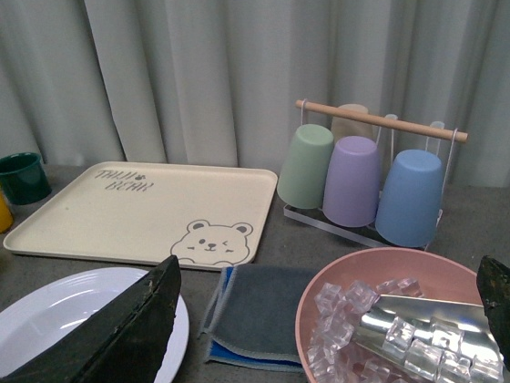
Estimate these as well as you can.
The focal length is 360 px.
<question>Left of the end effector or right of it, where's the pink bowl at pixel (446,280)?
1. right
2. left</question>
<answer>1. right</answer>
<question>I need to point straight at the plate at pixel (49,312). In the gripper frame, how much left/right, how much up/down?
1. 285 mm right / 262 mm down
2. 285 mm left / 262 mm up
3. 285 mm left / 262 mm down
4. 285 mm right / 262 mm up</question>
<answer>3. 285 mm left / 262 mm down</answer>
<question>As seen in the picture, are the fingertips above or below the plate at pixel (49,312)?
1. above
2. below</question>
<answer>1. above</answer>
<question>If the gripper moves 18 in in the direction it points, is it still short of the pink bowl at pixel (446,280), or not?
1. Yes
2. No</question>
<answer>2. No</answer>
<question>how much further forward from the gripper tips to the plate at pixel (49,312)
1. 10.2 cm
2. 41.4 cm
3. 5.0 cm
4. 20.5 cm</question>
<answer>4. 20.5 cm</answer>
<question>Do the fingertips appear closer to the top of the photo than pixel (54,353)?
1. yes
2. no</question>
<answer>1. yes</answer>
